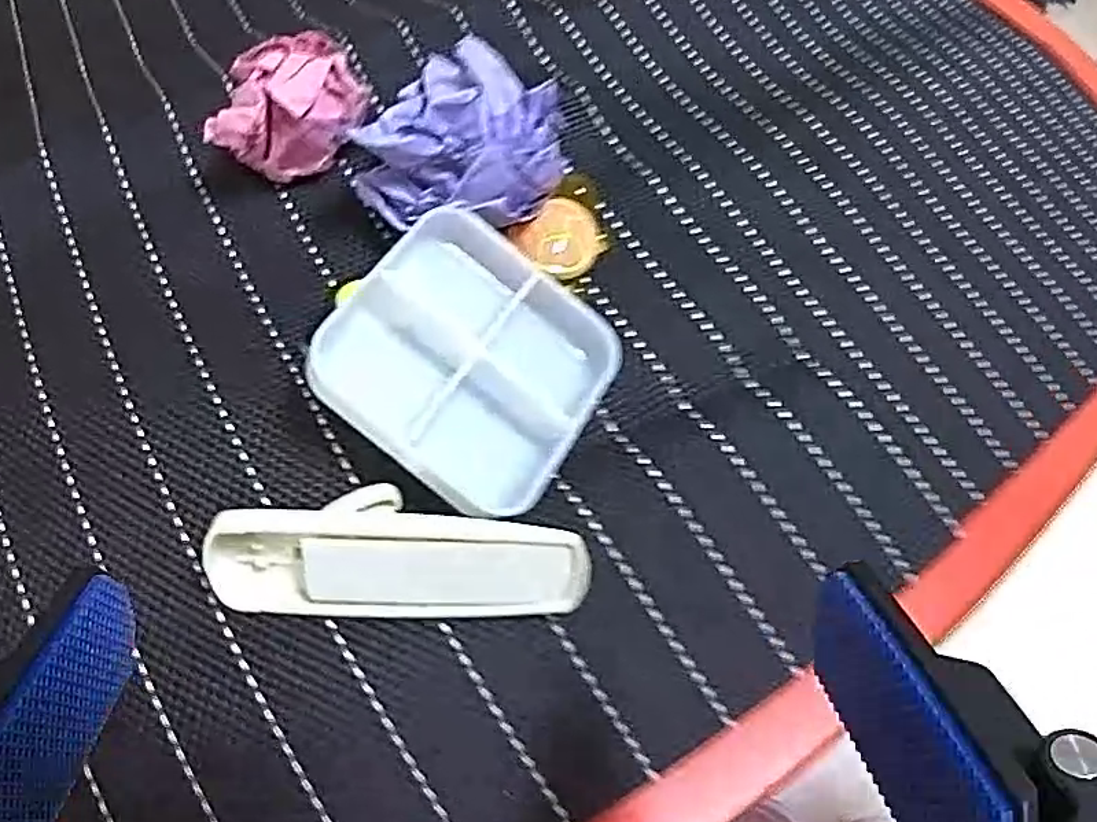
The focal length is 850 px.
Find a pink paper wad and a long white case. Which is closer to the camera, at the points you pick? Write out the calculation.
Pink paper wad: pixel (282, 99), depth ≈ 20.7 cm
Long white case: pixel (396, 567), depth ≈ 15.9 cm
Comparison: 15.9 < 20.7
Closer to the camera: long white case
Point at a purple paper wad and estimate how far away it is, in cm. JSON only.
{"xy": [463, 135], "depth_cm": 20.7}
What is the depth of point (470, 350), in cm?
18.9
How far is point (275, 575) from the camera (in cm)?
16.0
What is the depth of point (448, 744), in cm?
15.4
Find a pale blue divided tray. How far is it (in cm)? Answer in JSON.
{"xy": [463, 364], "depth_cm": 18.6}
